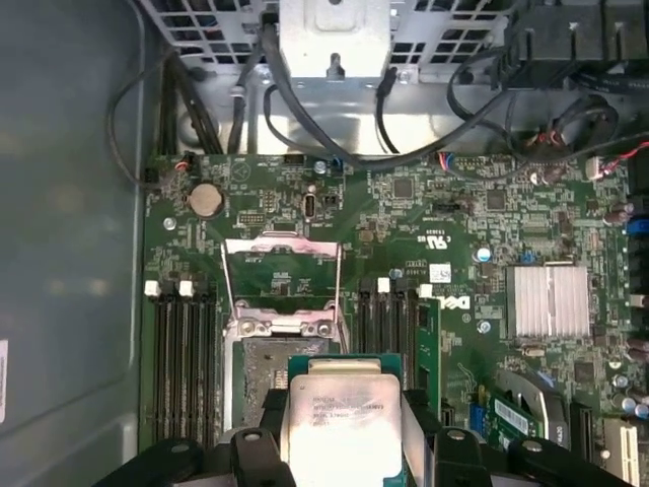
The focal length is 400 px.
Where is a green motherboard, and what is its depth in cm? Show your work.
Pixel: (422, 228)
Opposite edges: (145, 302), (627, 296)
Size in pixels = √((627 - 145)² + (302 - 296)²) = 482 px
True size ≈ 29.3 cm
Depth = focal length · true size / size in pixels = 400 · 29.3 / 482 = 24.3 cm
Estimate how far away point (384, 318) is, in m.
0.24
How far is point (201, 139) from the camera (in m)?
0.27
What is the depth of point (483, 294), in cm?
24.7
